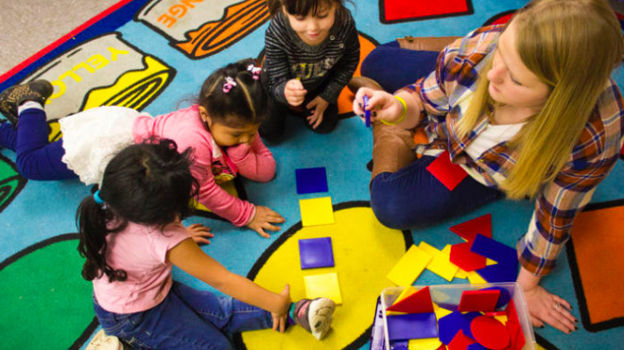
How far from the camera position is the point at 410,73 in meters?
1.43

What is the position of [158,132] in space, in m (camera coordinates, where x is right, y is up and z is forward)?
(-0.37, 0.10, 1.16)

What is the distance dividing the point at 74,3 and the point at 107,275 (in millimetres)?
1301

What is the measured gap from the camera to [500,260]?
123cm

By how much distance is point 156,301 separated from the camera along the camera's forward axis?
1.06m

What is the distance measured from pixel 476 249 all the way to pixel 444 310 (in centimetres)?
20

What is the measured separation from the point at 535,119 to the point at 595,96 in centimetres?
10

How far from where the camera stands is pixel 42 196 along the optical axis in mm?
1382

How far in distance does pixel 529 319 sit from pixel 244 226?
29.2 inches

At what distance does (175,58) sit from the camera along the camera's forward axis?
165 cm

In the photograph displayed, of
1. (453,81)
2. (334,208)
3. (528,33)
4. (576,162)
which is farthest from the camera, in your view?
(334,208)

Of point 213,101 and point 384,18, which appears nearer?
point 213,101

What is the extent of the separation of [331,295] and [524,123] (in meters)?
0.61

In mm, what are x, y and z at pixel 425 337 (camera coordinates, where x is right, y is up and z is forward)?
(261, -371, 1090)

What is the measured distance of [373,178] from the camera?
4.27 feet

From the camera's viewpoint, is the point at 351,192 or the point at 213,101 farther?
the point at 351,192

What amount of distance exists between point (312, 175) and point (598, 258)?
31.4 inches

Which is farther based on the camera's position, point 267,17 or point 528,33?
point 267,17

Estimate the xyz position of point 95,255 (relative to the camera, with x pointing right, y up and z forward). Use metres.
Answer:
(-0.42, -0.16, 0.93)

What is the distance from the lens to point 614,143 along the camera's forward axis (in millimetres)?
880

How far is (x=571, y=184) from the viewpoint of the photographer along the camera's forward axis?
3.12 ft

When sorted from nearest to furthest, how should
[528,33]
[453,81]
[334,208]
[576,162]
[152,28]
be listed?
1. [528,33]
2. [576,162]
3. [453,81]
4. [334,208]
5. [152,28]

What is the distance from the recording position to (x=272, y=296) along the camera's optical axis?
3.53 ft
